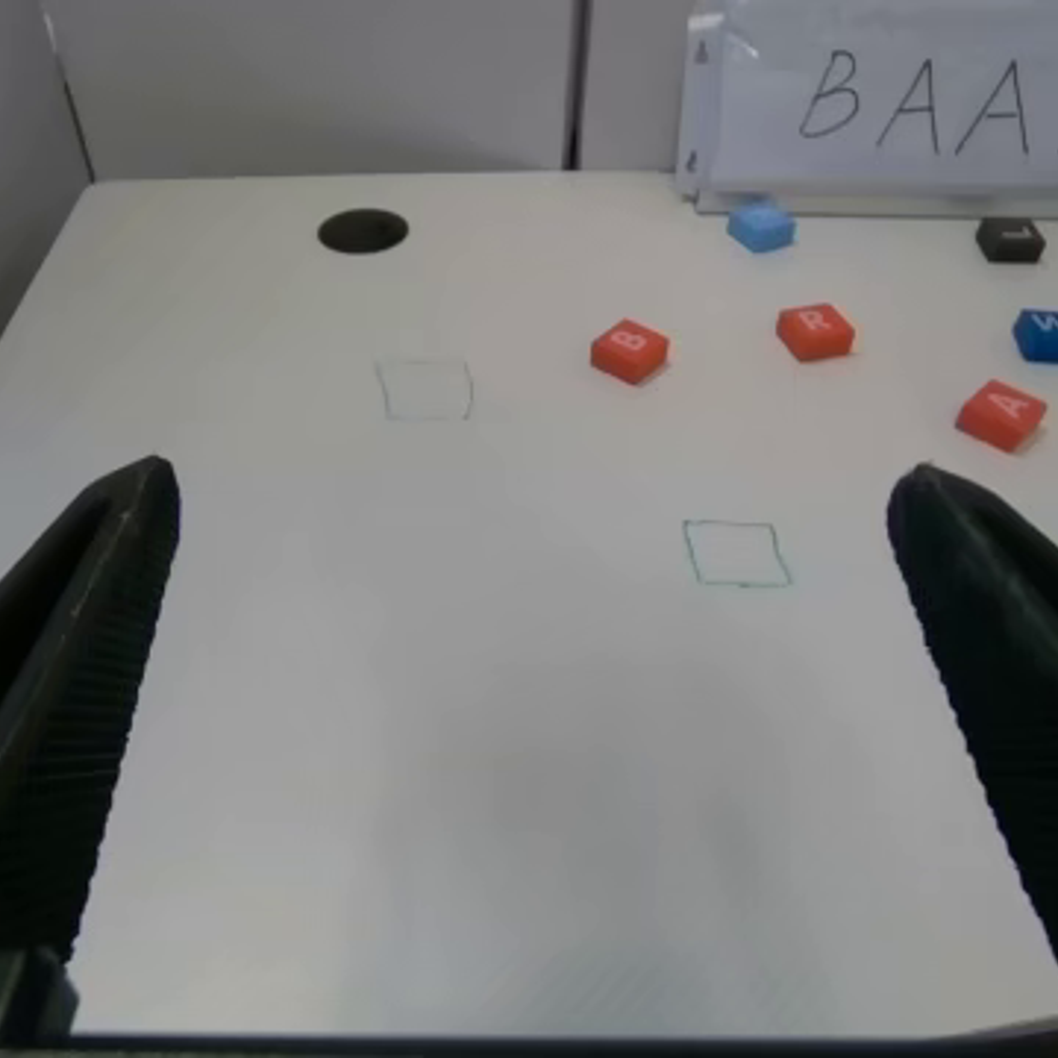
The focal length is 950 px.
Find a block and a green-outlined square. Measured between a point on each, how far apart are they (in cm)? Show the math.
Block: at (1003, 412), depth ≈ 45.7 cm
Green-outlined square: at (736, 553), depth ≈ 41.6 cm
Offset in the image plane ≈ 15.8 cm
Depth offset = 45.7 - 41.6 = 4.1 cm
Total distance = √(offset in the image plane² + depth offset²) = √(15.8² + 4.1²) = 16.3 cm
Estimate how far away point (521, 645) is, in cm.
38.3
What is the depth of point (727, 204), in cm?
62.5
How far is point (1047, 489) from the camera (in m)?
0.443
